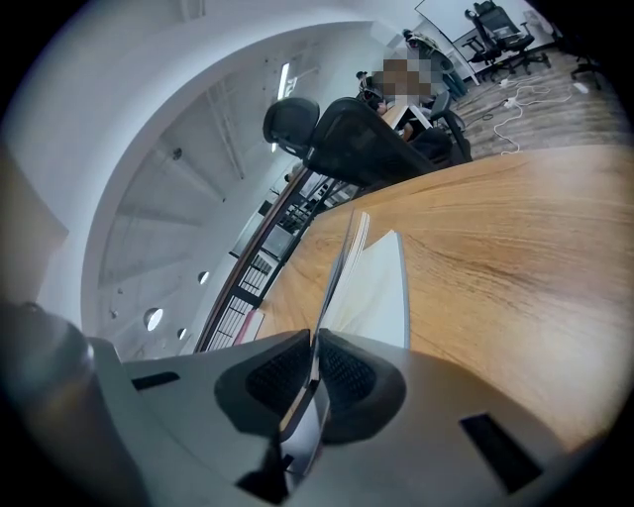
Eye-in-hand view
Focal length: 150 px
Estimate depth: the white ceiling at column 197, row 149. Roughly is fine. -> 2349 mm
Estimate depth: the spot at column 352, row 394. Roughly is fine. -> 64 mm
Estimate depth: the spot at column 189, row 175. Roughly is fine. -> 2696 mm
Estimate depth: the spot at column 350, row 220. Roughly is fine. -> 402 mm
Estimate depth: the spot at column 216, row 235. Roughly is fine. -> 4855 mm
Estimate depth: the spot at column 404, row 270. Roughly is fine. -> 170 mm
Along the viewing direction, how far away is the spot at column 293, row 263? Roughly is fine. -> 662 mm
